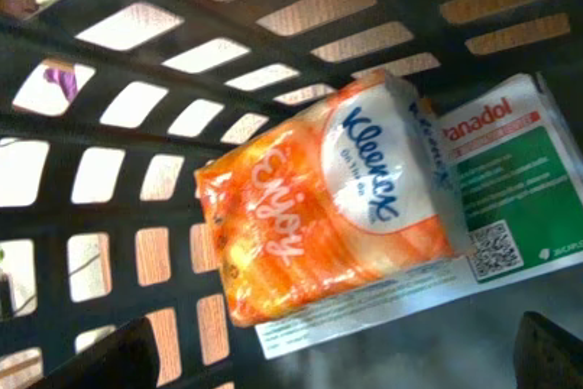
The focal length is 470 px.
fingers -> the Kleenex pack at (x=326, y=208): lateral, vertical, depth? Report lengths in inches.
Left 0.1 inches / up 0.4 inches / forward 1.3 inches.

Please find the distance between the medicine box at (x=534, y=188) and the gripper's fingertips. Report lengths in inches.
Approx. 2.9 inches.

